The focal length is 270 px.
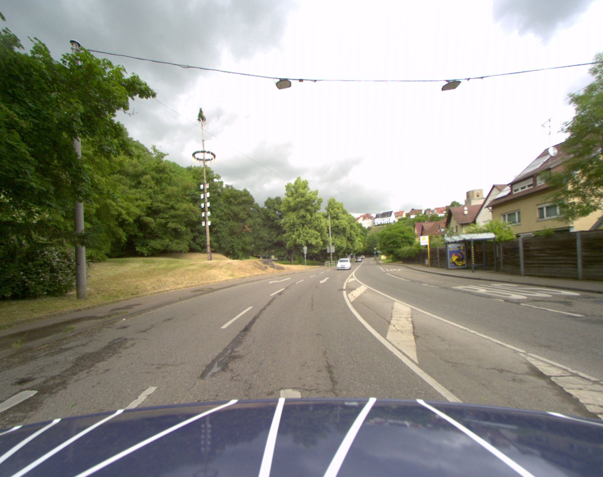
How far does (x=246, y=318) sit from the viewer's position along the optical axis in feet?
25.0

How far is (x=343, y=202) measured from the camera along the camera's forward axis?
72309 millimetres

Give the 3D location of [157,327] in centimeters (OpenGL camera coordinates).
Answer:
(-384, -234, -665)

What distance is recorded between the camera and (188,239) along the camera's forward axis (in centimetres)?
3962

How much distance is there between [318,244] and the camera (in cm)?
4451

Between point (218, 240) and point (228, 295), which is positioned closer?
point (228, 295)

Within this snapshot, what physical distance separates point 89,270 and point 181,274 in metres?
8.18

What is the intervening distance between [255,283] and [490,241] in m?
17.0

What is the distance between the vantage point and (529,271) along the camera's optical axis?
14.8 meters

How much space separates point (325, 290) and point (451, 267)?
1470 cm

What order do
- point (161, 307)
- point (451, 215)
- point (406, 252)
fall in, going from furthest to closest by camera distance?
1. point (451, 215)
2. point (406, 252)
3. point (161, 307)

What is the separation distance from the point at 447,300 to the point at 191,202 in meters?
42.2

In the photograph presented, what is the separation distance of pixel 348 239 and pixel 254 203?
83.2 ft

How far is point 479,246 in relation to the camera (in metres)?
22.2

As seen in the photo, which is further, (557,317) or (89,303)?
(89,303)

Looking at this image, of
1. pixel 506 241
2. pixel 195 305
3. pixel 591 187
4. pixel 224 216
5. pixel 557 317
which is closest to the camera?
pixel 557 317

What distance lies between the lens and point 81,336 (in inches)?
222

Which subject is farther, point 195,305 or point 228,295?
point 228,295

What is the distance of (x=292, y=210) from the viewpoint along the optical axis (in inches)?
1856

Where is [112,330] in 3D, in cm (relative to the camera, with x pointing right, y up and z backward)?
(-495, -237, -645)

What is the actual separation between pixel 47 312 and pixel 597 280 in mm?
20202

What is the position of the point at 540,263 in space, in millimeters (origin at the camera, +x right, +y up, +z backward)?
(11675, -1314, -14120)

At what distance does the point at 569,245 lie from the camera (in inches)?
502
